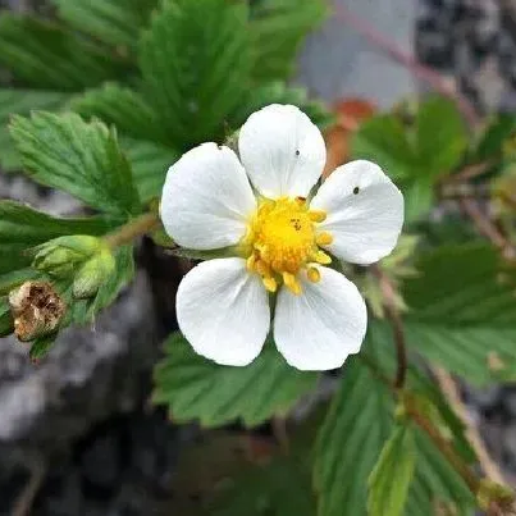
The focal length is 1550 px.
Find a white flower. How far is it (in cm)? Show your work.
Location: (275, 241)
Edge pixels: (275, 105), (291, 364)
Apparent size = √((291 - 275)² + (364 - 105)²) = 259 px
Actual size ≈ 1.9 cm
Depth = focal length × actual size / apparent size = 1550 × 1.9 / 259 = 11.4 cm
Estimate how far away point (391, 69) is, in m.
0.187
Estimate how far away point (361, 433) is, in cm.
14.0
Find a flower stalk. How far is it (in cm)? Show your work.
Location: (395, 325)
Edge pixels: (375, 265), (403, 386)
Apparent size = √((403 - 375)² + (386 - 265)²) = 124 px
Actual size ≈ 1.1 cm
Depth = focal length × actual size / apparent size = 1550 × 1.1 / 124 = 13.8 cm
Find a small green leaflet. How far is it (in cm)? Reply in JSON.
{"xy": [487, 315], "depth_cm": 14.8}
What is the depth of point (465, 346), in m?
0.146
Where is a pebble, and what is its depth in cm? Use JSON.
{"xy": [14, 410], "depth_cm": 14.4}
